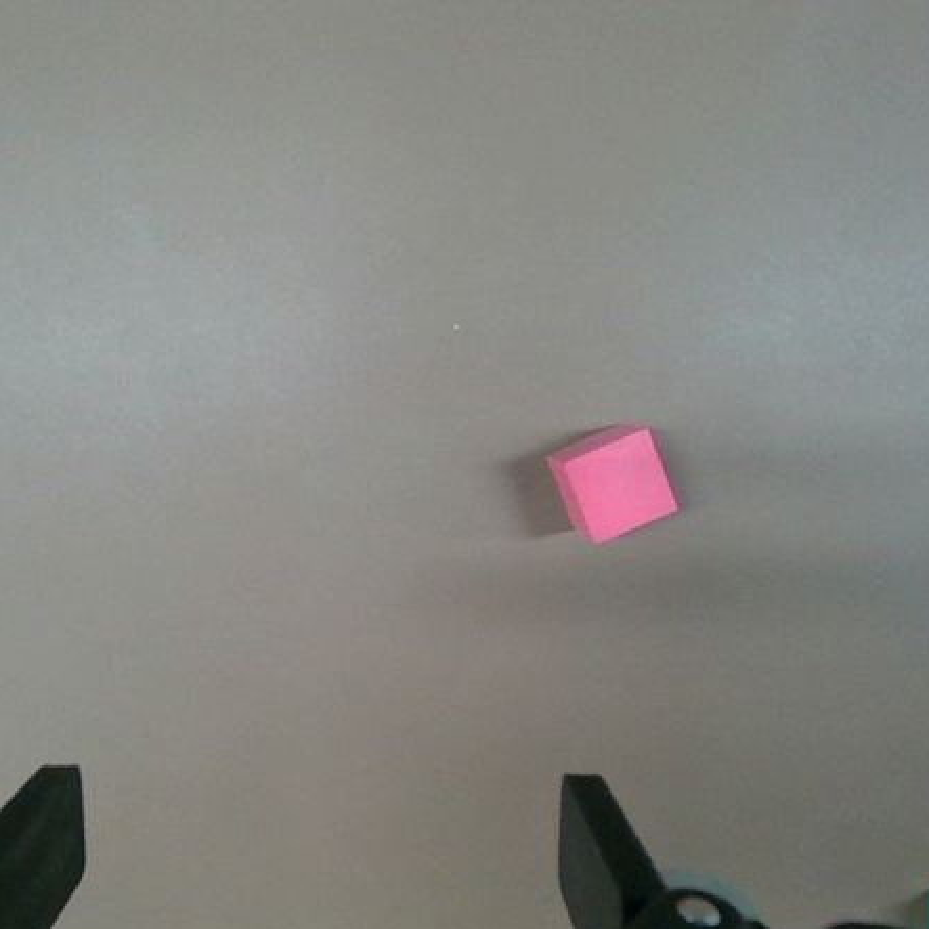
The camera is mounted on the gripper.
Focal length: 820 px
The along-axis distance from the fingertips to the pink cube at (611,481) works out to 37.5 centimeters.
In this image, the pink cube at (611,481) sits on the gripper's right.
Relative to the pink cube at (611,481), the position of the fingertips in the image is lower.
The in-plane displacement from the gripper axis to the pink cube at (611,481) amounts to 16.5 centimeters right and 5.0 centimeters up.
